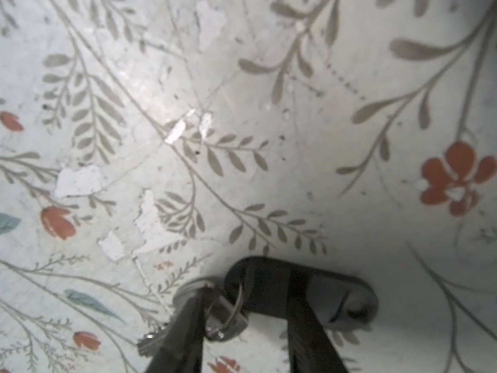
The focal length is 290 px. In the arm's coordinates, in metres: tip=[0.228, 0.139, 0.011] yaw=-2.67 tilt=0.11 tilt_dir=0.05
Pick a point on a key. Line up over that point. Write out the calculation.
Key: pixel (223, 314)
Going straight down, the gripper lands at: (243, 312)
Gap right in the image ≈ -0.006 m
Gap up in the image ≈ -0.001 m
Image right, in the arm's axes = (cos(yaw), sin(yaw)) = (cos(-2.67), sin(-2.67)) = (-0.891, -0.454)
Image up, in the arm's axes = (-sin(yaw), cos(yaw)) = (0.454, -0.891)
Move = gap right · image right + gap up · image up = -0.006 · (-0.891, -0.454) + (-0.001) · (0.454, -0.891) = (0.005, 0.004) m
Target = tip + move = (0.228, 0.139) + (0.005, 0.004) = (0.233, 0.143) m
Length of the move = √(0.005² + 0.004²) = 0.006 m
Lined up before the move (within 0.02 m)? 0.006 < 0.02, so yes
